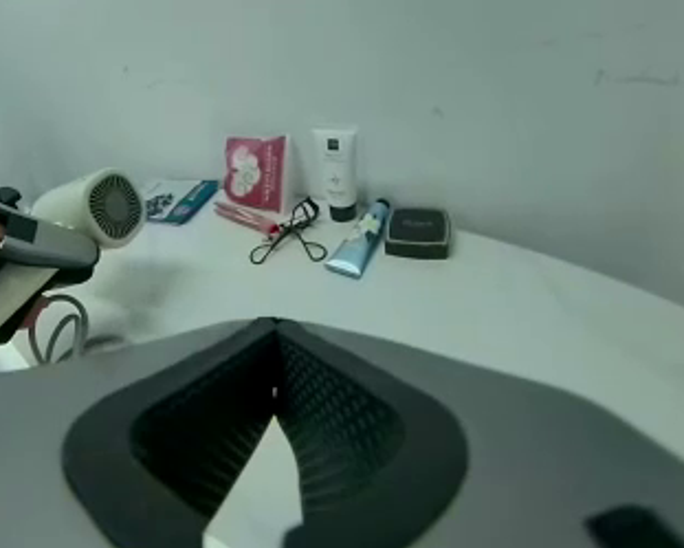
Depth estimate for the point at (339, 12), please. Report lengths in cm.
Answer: 26.3 cm
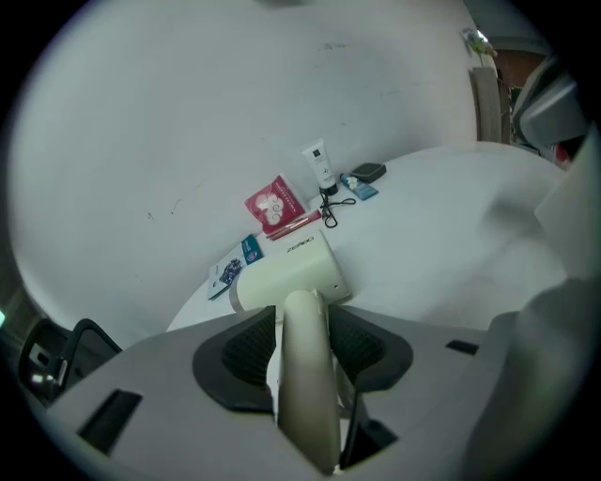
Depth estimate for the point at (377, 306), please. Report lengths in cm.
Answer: 12.2 cm
